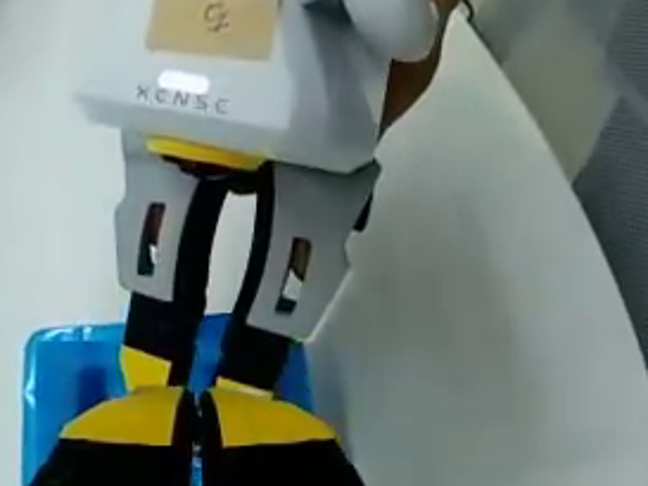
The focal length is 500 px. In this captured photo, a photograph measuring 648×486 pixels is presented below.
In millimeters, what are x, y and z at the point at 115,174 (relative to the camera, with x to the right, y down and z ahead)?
(-134, -43, 300)

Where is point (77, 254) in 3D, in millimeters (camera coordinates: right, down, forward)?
(-144, 10, 270)

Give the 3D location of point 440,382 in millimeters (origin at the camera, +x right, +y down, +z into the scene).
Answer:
(65, 76, 260)

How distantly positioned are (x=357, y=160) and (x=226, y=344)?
87 mm

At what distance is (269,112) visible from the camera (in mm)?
92

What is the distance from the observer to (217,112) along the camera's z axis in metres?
0.091

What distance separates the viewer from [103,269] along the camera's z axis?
26.9 cm

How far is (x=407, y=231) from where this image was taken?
0.993ft

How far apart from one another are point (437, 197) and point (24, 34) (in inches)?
14.73

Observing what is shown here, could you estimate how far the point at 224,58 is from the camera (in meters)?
0.090

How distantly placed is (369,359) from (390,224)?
0.276ft

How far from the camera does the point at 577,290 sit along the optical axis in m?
0.293

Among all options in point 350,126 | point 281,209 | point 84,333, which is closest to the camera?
point 350,126

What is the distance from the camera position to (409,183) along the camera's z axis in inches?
12.57

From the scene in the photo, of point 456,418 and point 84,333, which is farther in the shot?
point 456,418

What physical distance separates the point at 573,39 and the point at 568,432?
0.300 metres

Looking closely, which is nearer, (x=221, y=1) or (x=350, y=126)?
(x=221, y=1)

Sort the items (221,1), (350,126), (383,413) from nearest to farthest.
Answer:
(221,1), (350,126), (383,413)

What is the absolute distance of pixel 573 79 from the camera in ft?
1.254

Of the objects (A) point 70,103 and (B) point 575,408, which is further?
(A) point 70,103

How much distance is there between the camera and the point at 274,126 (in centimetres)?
9.3

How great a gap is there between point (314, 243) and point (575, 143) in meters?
0.353

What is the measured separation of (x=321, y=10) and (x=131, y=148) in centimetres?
9.0
